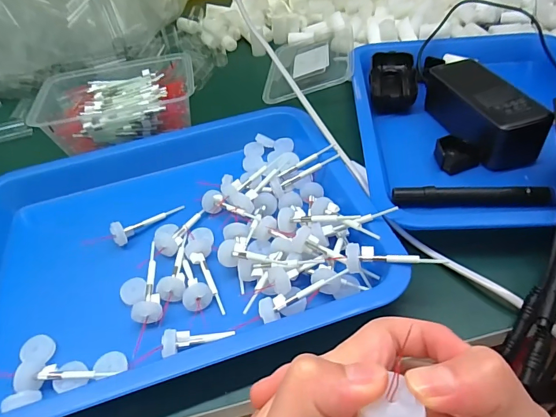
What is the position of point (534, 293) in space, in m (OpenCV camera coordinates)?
(0.166, 0.055, 0.252)

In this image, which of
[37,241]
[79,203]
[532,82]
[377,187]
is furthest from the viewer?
[532,82]

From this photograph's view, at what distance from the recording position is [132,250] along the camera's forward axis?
0.35 meters

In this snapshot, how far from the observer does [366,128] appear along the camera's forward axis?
0.39m

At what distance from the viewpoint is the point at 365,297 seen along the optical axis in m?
0.26

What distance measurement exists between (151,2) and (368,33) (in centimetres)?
34.7

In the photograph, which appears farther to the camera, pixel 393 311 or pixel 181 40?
pixel 181 40

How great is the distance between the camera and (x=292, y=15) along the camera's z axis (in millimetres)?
610

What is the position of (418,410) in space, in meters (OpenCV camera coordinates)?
(0.043, 0.062, 0.120)

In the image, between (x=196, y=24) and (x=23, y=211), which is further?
(x=196, y=24)

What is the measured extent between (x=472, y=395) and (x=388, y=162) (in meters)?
0.29

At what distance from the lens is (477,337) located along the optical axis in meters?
0.27

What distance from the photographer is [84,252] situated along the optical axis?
423 millimetres

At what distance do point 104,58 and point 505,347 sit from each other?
24.97 inches

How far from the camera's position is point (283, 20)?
60.6 centimetres

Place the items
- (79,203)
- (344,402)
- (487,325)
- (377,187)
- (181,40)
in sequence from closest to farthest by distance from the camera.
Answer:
(344,402) → (487,325) → (377,187) → (79,203) → (181,40)

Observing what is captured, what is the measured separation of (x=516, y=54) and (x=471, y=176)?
245 mm

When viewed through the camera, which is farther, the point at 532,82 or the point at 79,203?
the point at 532,82

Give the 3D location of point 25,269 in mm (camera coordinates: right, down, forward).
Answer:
(-227, 55, 361)

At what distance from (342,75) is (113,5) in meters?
0.37

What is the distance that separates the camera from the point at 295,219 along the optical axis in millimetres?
322

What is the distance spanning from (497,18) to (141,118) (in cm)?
51.7

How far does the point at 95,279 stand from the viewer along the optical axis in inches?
16.19
